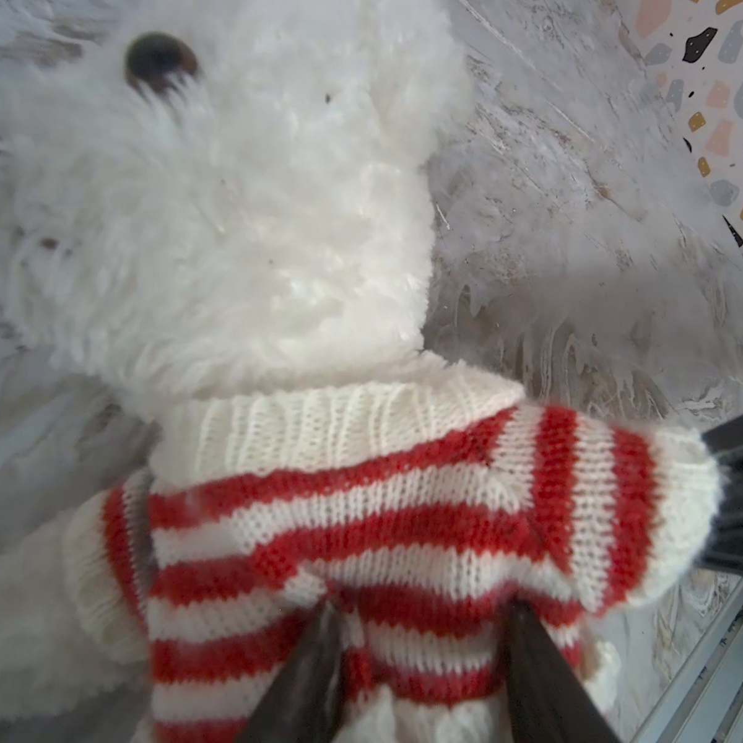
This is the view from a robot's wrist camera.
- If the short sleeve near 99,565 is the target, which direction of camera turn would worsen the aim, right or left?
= right
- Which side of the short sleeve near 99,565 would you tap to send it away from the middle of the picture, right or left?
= right
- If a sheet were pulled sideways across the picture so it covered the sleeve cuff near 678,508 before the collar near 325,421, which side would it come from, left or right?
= right
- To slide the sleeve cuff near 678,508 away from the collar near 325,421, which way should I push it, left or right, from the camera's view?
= right
